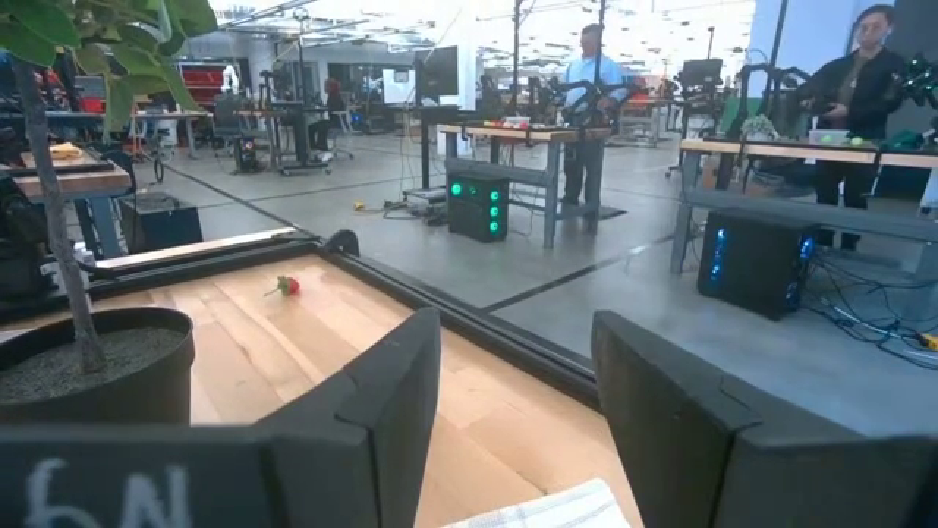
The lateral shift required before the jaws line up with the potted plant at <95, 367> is 0.261 metres to the left.
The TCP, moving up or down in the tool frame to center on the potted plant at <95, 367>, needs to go 0.119 metres down.
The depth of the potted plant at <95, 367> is 0.312 metres.
